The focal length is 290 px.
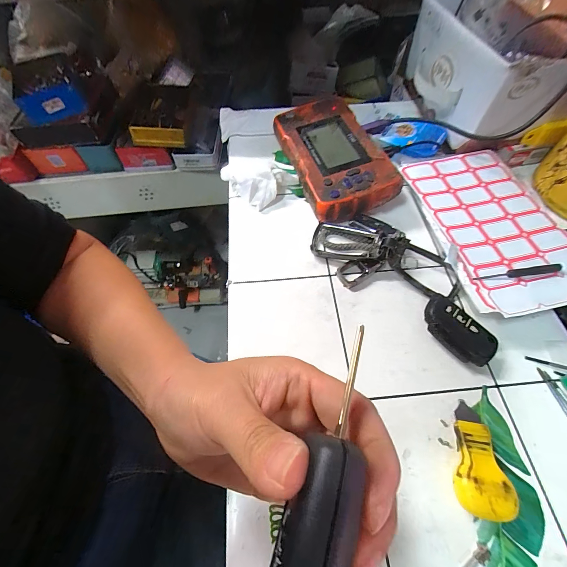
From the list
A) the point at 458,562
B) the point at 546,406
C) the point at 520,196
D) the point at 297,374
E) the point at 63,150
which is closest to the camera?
the point at 297,374

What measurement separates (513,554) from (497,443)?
65 millimetres

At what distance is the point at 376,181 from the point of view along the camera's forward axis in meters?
0.306

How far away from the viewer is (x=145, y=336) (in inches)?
7.54

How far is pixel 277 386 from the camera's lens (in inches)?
5.07

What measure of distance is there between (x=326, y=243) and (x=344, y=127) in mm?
151

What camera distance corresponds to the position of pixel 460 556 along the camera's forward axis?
18.9 centimetres

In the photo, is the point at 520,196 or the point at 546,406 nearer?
the point at 546,406

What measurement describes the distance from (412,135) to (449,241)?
17.1 cm

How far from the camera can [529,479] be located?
0.690 ft

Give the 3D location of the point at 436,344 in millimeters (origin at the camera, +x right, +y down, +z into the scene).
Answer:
(136, 54, 259)

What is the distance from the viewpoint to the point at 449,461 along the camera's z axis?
0.216m

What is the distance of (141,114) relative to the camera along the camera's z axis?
551 millimetres

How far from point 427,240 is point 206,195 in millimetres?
473

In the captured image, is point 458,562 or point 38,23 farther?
point 38,23

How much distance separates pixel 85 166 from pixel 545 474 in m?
0.795

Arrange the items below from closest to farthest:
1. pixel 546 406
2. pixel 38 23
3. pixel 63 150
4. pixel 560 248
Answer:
pixel 546 406, pixel 560 248, pixel 63 150, pixel 38 23

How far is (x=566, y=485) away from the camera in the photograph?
0.680 ft

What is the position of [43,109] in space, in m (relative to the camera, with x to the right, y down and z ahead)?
(-0.410, -0.296, 0.494)

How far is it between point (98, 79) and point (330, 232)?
644 mm

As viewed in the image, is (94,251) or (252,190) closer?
(94,251)

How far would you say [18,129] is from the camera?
0.505 meters

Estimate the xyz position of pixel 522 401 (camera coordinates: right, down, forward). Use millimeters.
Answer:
(195, 96, 236)
